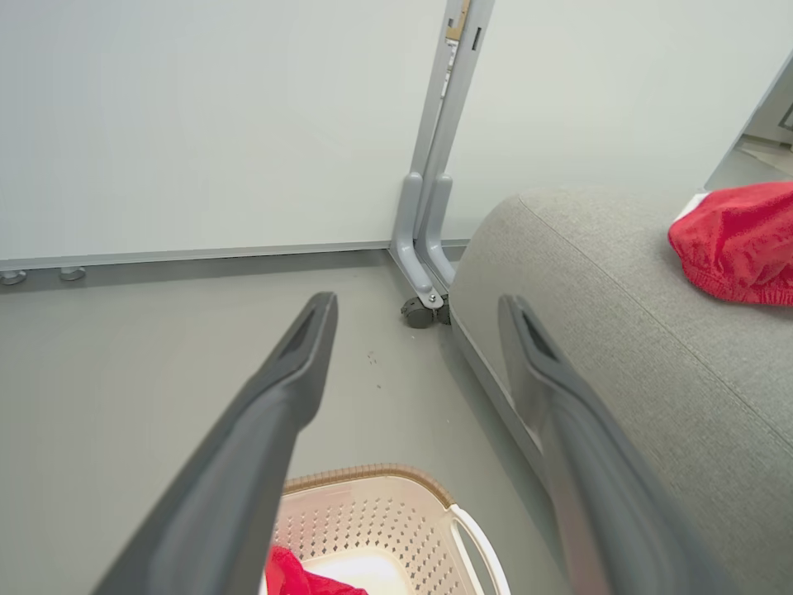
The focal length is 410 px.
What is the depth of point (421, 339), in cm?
75.8
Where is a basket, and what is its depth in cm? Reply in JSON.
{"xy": [369, 519], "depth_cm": 43.1}
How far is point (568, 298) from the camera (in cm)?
45.4
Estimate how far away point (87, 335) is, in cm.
60.9
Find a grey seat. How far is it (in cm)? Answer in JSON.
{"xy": [770, 399], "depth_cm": 32.1}
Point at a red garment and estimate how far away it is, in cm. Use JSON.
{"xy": [766, 240], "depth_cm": 35.1}
